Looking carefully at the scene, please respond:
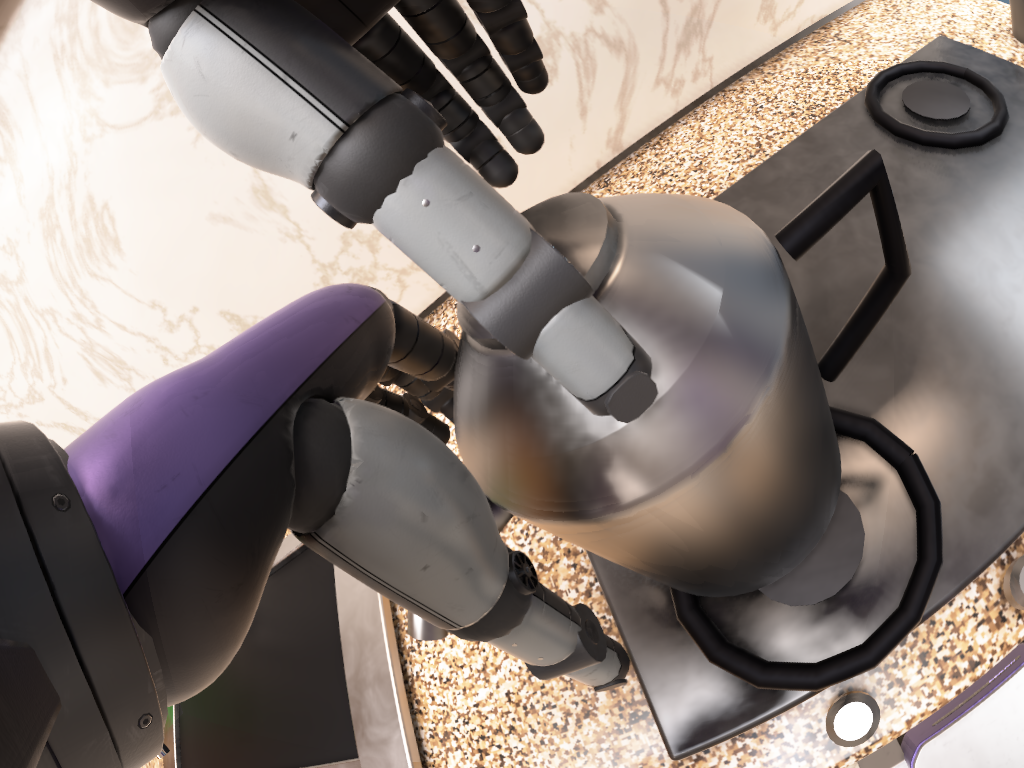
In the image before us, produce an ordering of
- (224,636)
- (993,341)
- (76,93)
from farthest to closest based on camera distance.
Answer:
(76,93) > (993,341) > (224,636)

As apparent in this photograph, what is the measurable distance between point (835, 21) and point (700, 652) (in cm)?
100.4

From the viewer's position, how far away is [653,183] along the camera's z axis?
64.0cm

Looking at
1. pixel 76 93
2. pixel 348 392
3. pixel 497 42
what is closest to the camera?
pixel 348 392

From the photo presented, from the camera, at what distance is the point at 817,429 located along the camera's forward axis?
210 millimetres

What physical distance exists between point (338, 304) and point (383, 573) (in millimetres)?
95

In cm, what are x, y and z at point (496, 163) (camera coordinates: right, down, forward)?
(-1.0, -14.5, 29.9)

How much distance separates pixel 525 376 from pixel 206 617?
136 mm

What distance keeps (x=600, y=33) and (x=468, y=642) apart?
0.786m

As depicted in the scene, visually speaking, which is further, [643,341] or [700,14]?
[700,14]

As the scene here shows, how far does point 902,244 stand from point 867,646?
26.1cm

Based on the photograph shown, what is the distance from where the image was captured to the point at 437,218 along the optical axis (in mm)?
122

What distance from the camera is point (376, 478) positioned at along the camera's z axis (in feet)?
0.405

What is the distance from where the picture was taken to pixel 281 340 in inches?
5.16

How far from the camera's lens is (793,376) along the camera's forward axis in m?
0.171

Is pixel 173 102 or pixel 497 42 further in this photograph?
pixel 173 102

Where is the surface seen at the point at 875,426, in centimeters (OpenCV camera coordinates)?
(28.3, 3.3, 30.4)

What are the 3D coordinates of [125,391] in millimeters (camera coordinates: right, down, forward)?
(-724, 14, 712)

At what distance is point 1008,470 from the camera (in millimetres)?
225

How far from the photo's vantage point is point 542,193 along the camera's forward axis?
71.1cm

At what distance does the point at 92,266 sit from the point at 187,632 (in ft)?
2.616

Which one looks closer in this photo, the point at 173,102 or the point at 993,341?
the point at 993,341

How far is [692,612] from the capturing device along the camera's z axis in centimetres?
32.9
